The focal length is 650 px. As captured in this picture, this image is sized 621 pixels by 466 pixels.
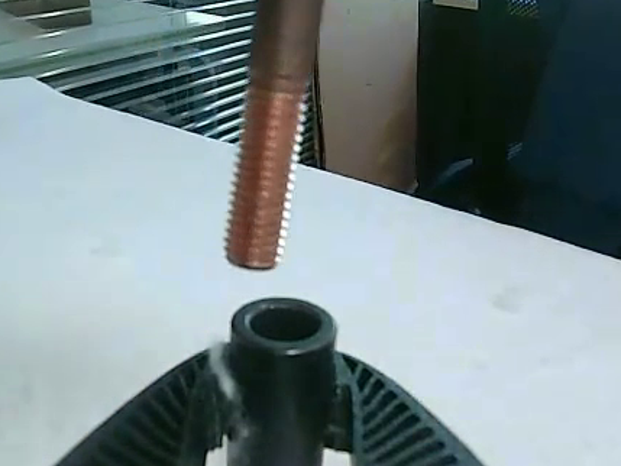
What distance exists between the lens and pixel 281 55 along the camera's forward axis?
0.295 feet

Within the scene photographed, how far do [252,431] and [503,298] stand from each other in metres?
0.299

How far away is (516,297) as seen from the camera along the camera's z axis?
394mm

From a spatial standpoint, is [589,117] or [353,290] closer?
[353,290]

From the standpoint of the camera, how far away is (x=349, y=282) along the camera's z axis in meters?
0.404

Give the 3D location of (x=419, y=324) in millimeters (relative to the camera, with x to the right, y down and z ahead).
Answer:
(61, 52, 366)

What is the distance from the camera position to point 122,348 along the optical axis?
1.108 feet

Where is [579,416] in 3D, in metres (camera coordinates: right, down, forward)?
(0.127, 0.087, 0.307)

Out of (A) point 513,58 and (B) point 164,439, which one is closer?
(B) point 164,439

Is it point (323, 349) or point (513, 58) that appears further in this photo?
point (513, 58)

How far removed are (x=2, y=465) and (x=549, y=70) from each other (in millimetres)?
533

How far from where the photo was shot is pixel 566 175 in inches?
24.33

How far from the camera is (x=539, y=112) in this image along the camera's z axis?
616 mm

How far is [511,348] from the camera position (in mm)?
350

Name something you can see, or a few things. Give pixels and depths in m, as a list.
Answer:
- sleeve (280, 417): 0.118 m
- bolt (278, 100): 0.091 m

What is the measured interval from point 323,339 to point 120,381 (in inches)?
8.81

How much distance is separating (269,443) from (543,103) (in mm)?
561

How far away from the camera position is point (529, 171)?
647mm
